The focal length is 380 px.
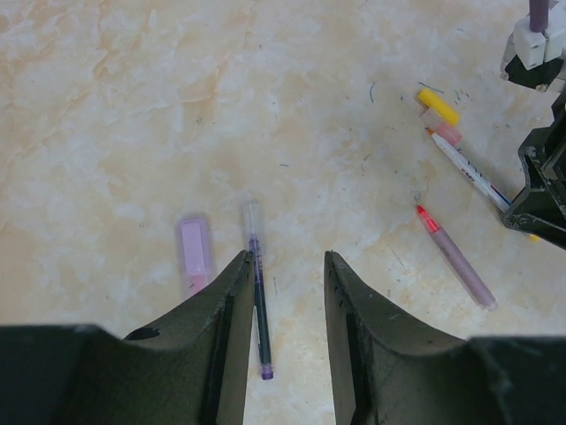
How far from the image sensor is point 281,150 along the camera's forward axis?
331 millimetres

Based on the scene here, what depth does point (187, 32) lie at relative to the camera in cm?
34.1

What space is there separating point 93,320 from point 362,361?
0.976 feet

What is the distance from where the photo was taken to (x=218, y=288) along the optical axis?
0.346 feet

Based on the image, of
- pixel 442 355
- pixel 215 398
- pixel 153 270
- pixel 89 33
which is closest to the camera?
pixel 442 355

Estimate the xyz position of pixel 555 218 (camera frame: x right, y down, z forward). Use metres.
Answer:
(0.195, 0.004, 0.268)

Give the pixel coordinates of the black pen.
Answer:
(258, 288)

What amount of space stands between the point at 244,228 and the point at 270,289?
5.5cm

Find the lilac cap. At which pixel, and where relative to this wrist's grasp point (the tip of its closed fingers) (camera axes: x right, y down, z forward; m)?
(195, 251), offset (-0.071, 0.011, 0.152)

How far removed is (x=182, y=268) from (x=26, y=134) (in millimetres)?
175

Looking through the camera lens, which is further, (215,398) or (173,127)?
(173,127)

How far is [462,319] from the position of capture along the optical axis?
32.0 cm

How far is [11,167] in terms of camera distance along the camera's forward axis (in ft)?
1.048

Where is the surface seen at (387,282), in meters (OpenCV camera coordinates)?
(0.088, 0.059, 0.321)

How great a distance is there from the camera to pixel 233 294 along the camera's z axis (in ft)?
0.326

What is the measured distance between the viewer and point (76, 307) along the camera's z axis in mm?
308

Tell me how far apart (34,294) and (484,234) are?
37.9 cm

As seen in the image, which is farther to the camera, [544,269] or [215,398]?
[544,269]

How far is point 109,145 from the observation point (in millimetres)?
325
